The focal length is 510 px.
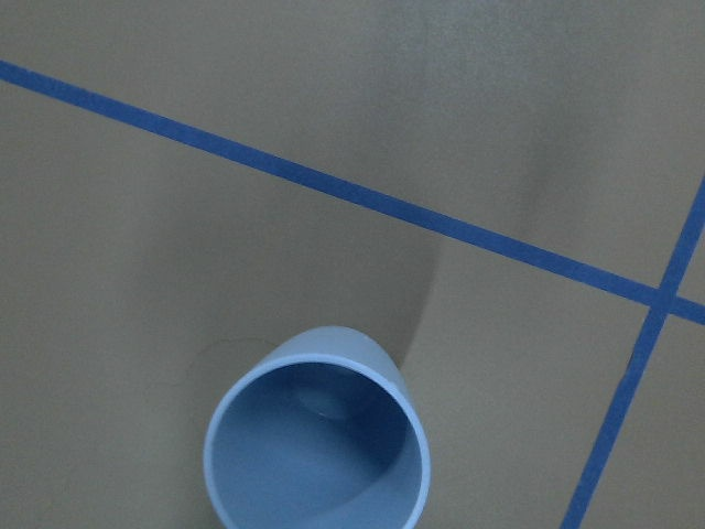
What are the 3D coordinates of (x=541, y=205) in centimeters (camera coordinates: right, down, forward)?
(10.0, -3.0, 27.0)

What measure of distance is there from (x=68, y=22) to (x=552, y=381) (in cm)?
32.6

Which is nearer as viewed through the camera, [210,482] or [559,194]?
[210,482]

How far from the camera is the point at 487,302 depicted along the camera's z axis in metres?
0.275

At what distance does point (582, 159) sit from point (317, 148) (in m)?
0.140

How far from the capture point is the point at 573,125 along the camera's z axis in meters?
0.266

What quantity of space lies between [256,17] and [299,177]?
3.43 inches

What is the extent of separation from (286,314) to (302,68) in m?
0.132

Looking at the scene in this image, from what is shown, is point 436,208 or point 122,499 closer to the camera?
point 436,208

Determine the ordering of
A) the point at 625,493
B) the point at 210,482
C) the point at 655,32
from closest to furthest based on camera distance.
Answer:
the point at 210,482, the point at 655,32, the point at 625,493

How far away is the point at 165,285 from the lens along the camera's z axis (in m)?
0.281

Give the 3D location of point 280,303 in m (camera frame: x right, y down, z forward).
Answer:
(-0.040, 0.023, 0.280)

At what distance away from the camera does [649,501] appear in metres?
0.281

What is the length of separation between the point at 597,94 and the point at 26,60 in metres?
0.305

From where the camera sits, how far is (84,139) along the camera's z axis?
0.276 m

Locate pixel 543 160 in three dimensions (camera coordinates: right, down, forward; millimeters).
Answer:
(101, -54, 268)

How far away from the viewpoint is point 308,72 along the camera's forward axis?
26.9 cm

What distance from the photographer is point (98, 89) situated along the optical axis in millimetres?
274

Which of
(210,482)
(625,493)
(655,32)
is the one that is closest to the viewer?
(210,482)

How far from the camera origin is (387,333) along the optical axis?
279 millimetres

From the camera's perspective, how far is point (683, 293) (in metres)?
0.271

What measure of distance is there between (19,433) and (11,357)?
45 millimetres
